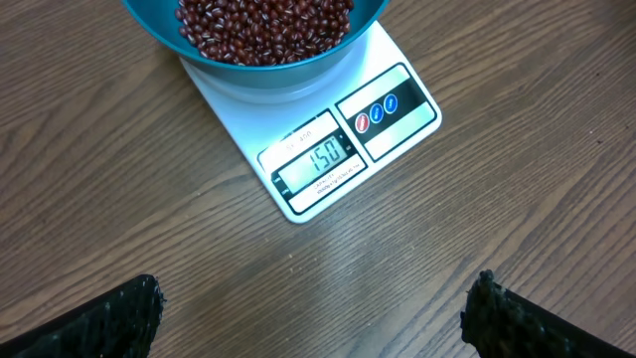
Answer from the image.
Give me the side offset to the display at (321,158), measured from the fingertips.
Right: 0.2 cm.
side-to-side offset of the scale at (321,130) from fingertips
Right: 0.2 cm.
